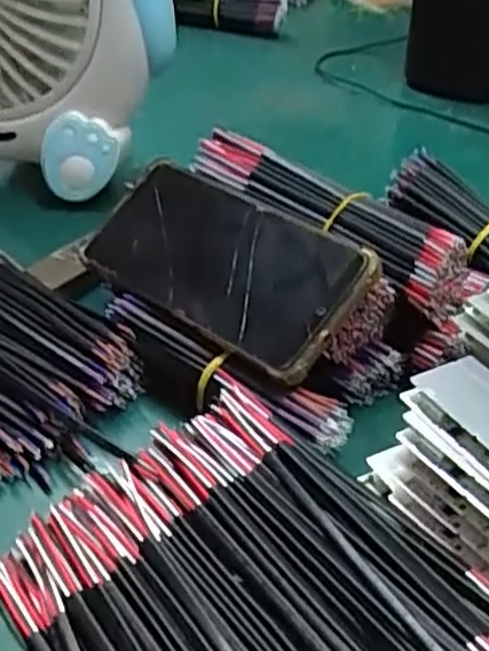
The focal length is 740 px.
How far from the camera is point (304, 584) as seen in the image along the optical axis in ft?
0.86

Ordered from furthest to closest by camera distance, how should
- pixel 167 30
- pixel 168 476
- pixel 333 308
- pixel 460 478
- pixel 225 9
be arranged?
1. pixel 225 9
2. pixel 167 30
3. pixel 333 308
4. pixel 168 476
5. pixel 460 478

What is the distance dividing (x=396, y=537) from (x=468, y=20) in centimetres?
61.8

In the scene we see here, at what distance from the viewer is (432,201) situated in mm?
483

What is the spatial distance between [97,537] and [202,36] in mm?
800

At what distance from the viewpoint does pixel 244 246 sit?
0.40 metres

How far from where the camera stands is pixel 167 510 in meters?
0.30

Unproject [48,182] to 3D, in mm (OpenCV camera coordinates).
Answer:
(-138, -99, 583)

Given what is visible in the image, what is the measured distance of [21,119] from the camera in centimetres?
56.9

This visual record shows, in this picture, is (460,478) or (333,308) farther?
(333,308)

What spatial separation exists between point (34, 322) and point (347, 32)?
688mm

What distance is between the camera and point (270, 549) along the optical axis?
0.28 metres

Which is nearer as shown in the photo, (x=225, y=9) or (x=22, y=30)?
(x=22, y=30)

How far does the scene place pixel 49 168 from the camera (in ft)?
1.89

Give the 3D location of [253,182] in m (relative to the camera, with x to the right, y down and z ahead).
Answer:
(0.007, -0.079, 0.444)

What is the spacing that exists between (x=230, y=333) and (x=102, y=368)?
0.07m

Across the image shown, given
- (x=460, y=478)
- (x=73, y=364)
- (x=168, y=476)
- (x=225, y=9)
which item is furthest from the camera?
(x=225, y=9)

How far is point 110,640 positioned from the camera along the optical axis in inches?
10.33

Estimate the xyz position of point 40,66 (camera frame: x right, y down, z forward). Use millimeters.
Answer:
(-132, -168, 552)

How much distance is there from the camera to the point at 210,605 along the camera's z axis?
0.27 metres

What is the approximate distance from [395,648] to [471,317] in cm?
14.3

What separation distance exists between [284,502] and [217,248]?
163mm

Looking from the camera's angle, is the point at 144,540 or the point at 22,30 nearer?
the point at 144,540
